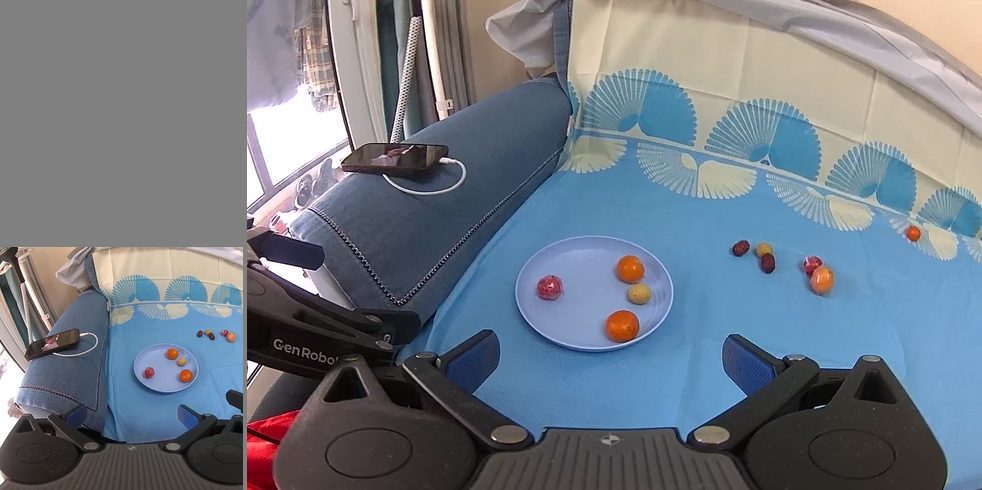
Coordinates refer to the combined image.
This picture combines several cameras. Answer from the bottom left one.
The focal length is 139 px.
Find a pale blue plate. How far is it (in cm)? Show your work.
Location: (142, 366)
Edges: (133, 368), (198, 368)
Span in pixels = 198 - 133 = 65 px
Real span ≈ 20.1 cm
Distance = focal length · real span / span in pixels = 139 · 20.1 / 65 = 43.0 cm
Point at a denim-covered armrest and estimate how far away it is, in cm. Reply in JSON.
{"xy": [67, 366], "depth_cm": 29.3}
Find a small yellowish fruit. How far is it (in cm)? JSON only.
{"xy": [181, 361], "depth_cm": 41.8}
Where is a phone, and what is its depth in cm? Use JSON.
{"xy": [51, 344], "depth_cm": 31.5}
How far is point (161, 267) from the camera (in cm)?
57.3
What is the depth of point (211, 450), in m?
0.052
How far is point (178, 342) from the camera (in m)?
0.515
